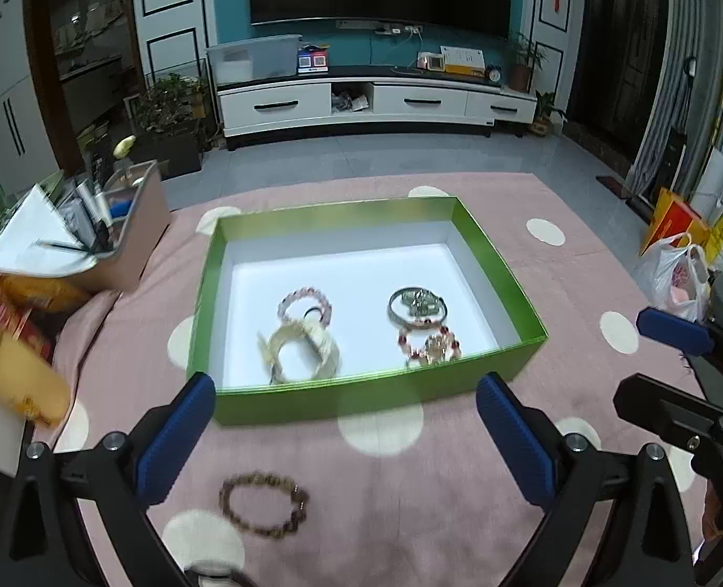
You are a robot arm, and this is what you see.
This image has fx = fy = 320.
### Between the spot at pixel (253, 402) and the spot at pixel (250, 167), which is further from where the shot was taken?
The spot at pixel (250, 167)

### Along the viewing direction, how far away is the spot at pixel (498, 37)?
60.5 in

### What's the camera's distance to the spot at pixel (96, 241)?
11.9 in

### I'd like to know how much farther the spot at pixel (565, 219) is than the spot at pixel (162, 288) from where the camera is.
5.4 in

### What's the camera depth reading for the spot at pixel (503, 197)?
20.0 in

